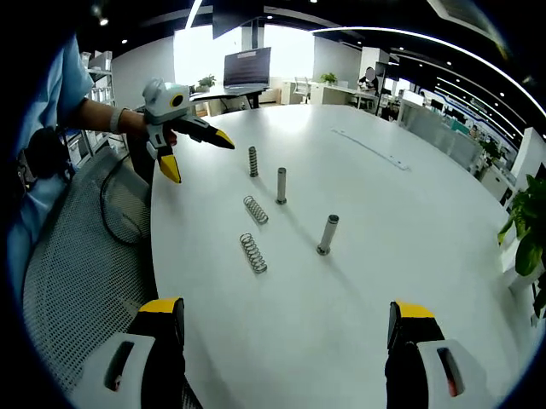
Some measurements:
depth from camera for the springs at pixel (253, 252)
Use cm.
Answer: Roughly 20.9 cm
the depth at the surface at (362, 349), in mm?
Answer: Roughly 134 mm
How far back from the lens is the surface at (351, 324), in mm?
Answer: Roughly 156 mm
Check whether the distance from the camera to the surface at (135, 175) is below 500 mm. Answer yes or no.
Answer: Yes
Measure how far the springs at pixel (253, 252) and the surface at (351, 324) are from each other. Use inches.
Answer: Roughly 5.5 in
